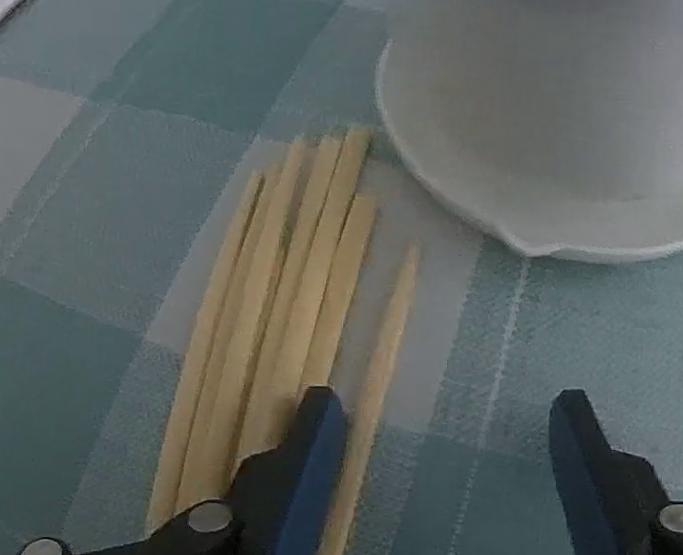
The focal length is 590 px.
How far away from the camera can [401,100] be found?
0.477 feet

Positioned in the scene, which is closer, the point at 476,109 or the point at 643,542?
the point at 643,542

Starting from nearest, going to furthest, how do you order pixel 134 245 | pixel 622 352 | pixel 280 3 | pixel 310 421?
pixel 310 421, pixel 622 352, pixel 134 245, pixel 280 3

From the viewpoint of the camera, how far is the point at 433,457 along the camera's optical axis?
12.4cm

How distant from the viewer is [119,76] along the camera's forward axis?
0.196 m

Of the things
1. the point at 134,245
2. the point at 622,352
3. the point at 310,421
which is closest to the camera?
the point at 310,421

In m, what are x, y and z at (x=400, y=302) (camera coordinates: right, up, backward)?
(0.014, -0.006, -0.143)

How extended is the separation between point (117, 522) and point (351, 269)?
0.085 meters

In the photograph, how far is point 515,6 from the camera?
87mm

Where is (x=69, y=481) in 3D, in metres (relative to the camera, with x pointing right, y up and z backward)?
(-0.068, -0.049, -0.128)

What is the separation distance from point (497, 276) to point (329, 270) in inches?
1.65

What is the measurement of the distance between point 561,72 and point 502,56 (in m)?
0.011

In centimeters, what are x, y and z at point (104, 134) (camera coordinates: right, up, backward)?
(-8.1, 4.6, -18.3)

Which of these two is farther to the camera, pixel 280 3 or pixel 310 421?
pixel 280 3

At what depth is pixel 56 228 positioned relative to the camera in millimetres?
165

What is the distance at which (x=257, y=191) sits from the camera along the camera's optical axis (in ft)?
0.539

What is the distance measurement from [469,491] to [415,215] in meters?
0.073

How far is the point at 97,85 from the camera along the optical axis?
195 mm

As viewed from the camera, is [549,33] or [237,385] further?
[237,385]

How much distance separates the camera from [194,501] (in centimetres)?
12.1

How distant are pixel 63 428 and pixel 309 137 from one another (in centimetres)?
10.7

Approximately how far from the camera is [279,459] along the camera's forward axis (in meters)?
0.096
